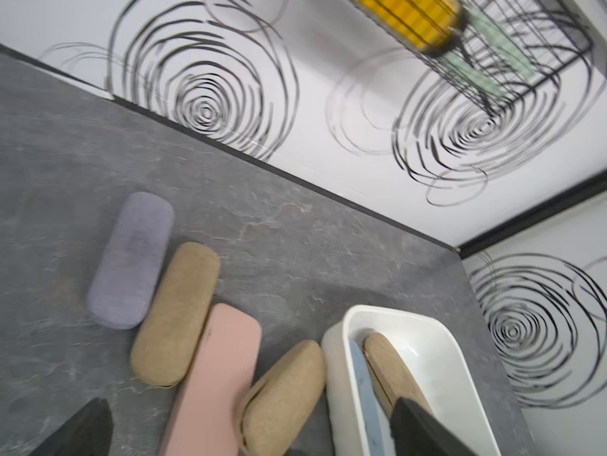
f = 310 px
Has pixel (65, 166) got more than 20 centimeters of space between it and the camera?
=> yes
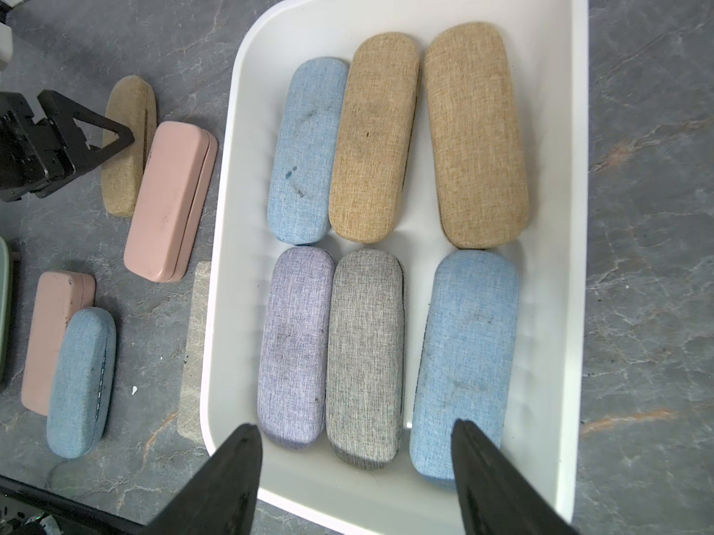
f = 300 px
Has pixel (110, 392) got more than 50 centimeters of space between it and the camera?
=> no
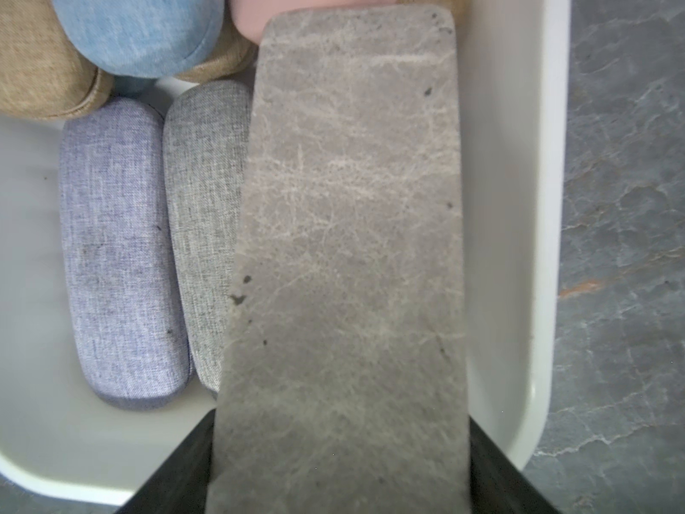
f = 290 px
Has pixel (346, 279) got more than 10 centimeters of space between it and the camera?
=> no
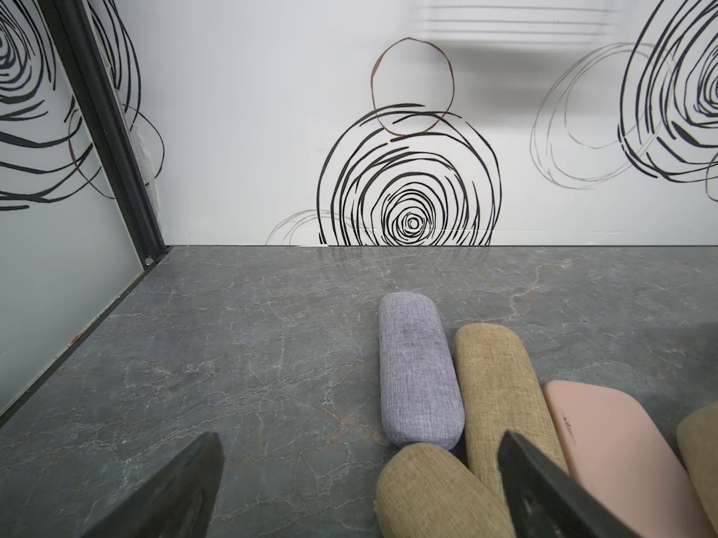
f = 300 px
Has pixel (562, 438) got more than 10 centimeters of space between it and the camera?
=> yes
